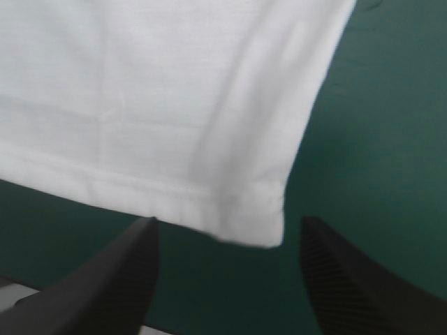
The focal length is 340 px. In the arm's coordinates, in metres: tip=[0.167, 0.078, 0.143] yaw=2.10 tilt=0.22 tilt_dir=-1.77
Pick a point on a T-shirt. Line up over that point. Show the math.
T-shirt: pixel (161, 104)
Where the gripper would land: (245, 185)
Gap right in the picture ≈ -0.047 m
Gap up in the picture ≈ 0.041 m
Picture right, in the arm's axes = (cos(yaw), sin(yaw)) = (cos(2.10), sin(2.10)) = (-0.505, 0.863)
Picture up, in the arm's axes = (-sin(yaw), cos(yaw)) = (-0.863, -0.505)
Move = gap right · picture right + gap up · picture up = -0.047 · (-0.505, 0.863) + 0.041 · (-0.863, -0.505) = (-0.012, -0.061) m
Goal = tip + move = (0.167, 0.078) + (-0.012, -0.061) = (0.155, 0.017) m
Distance to move = √((-0.012)² + (-0.061)²) = 0.062 m
Lined up before moving (within 0.02 m)? 0.062 ≥ 0.02, so no
